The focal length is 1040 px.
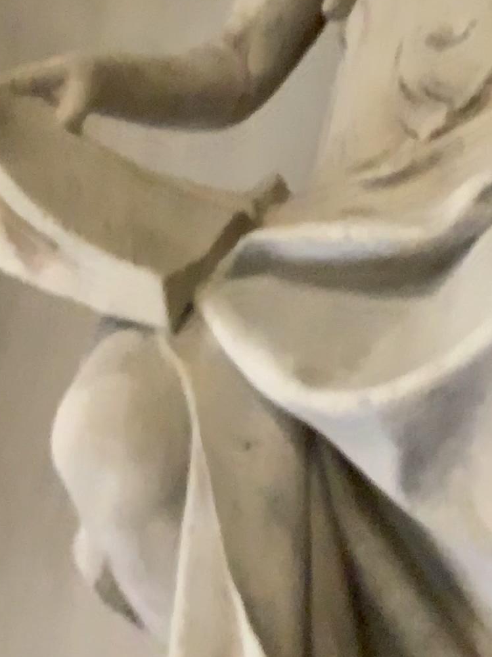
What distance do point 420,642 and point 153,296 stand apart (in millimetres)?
558

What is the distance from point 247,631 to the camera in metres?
1.20

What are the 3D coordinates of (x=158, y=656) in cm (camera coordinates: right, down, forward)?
(-12, 45, 151)

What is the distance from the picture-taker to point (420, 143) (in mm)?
1742

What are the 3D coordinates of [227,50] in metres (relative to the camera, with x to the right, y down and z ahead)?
(-0.04, -0.60, 2.18)

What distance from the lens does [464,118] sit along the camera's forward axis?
5.58ft

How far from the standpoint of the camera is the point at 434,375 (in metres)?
1.05

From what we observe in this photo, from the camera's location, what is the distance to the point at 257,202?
5.50ft

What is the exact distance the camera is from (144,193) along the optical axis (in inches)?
63.2

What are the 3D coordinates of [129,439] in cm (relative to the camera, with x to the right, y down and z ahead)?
(-15, 14, 134)

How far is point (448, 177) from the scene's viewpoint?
1428 millimetres

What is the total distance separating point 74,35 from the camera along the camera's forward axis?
114 inches

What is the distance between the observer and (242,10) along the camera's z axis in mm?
2240
